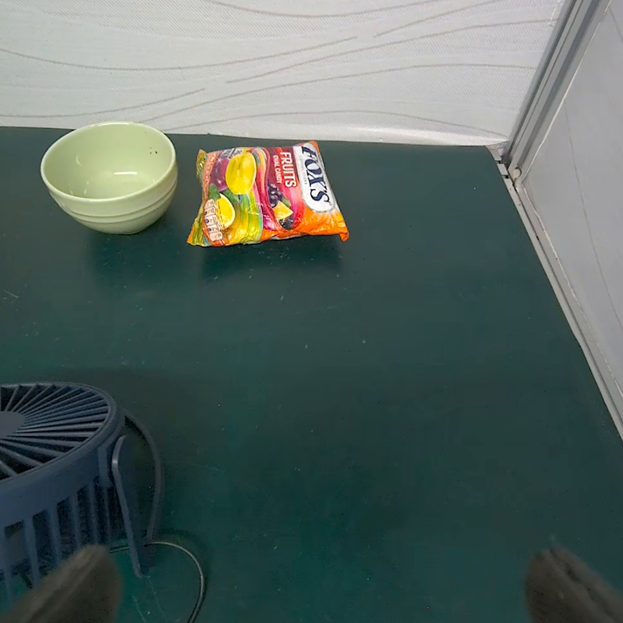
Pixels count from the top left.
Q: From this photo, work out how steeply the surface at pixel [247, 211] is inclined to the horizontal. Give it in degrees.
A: 27
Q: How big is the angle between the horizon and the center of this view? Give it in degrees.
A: 50
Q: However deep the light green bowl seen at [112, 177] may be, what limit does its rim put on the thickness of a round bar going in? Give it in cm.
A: 10.7
